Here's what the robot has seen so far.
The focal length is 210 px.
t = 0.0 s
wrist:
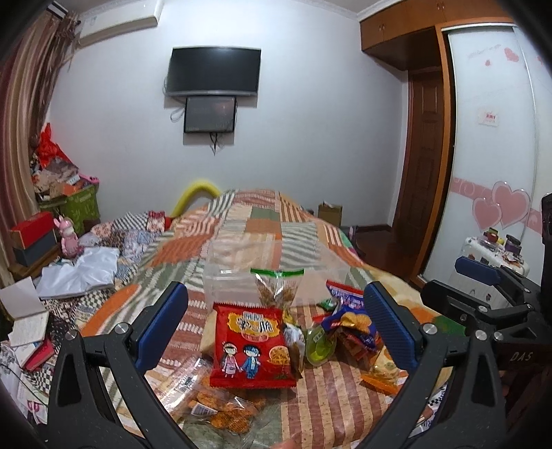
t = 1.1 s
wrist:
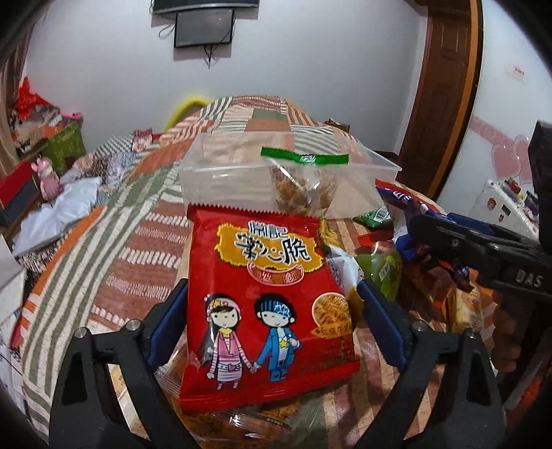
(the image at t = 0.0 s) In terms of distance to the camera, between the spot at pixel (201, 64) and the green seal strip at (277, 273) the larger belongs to the spot at pixel (201, 64).
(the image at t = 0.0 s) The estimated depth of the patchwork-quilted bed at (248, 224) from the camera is 704 mm.
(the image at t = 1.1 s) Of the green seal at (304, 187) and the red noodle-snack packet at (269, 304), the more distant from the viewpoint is the green seal.
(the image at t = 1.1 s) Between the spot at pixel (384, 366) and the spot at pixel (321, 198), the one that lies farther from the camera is the spot at pixel (321, 198).
